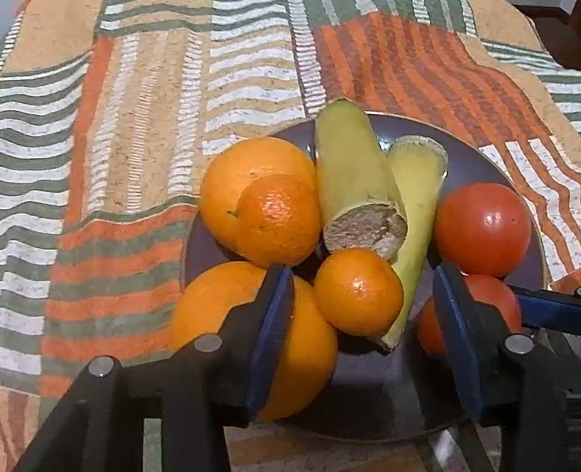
**Question:** So how far is the surface at 490,141 from the surface at 53,235? Answer in centimetres. Tell me briefly.
**Answer:** roughly 31.3 centimetres

**Question:** In terms of distance from the camera, by what margin does the surface at 490,141 exceed the surface at 450,382? Answer in centimetres. Tell me briefly.
**Answer:** The surface at 490,141 is farther by 7.3 centimetres.

**Question:** Kindly provide the distance between the surface at 96,386 and the surface at 171,126. Answer in centimetres. Tell me briefly.
**Answer:** About 22.7 centimetres, straight-line.

**Question:** Give the 3D distance separating the surface at 289,452 and the surface at 450,382. Answer in centimetres. Tell me briefly.
**Answer:** I'd say 8.1 centimetres.

**Question:** distance camera the surface at 53,235
Answer in centimetres. Tell me briefly.
**Answer:** 22.3 centimetres or so.

**Question:** I need to know: is the surface at 171,126 nearer the camera than the surface at 289,452 is?
**Answer:** no

**Question:** Find the depth of the surface at 96,386. Answer in centimetres. Tell me briefly.
**Answer:** It's about 7.3 centimetres away.

